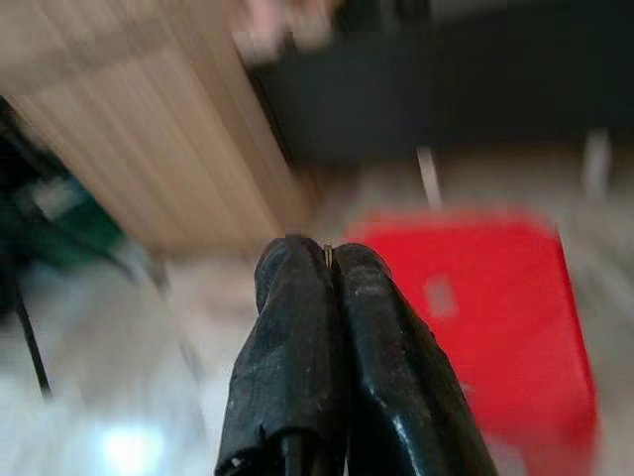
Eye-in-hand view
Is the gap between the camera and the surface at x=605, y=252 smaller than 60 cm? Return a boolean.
false
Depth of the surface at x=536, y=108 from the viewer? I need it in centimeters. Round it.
I'd say 88 cm.
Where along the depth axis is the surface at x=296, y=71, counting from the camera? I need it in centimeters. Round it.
Approximately 96 cm.
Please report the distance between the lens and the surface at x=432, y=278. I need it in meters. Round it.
Depth: 0.49 m.
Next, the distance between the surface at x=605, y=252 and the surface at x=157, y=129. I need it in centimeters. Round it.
About 112 cm, straight-line.
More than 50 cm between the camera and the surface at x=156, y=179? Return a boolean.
true
